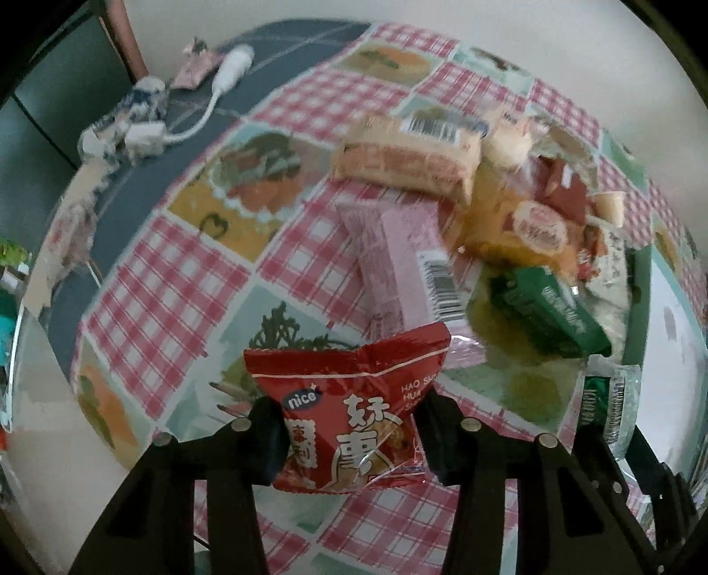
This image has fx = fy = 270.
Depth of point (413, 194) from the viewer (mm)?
Somewhere near 185 millimeters.

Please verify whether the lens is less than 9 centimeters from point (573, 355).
Nope

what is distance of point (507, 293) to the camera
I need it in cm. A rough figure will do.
About 14 centimeters from the camera.

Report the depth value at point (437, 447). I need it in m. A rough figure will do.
Roughly 0.07 meters.

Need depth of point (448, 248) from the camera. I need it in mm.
Approximately 174 millimeters.

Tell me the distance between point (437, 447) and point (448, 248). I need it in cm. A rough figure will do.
14 centimeters

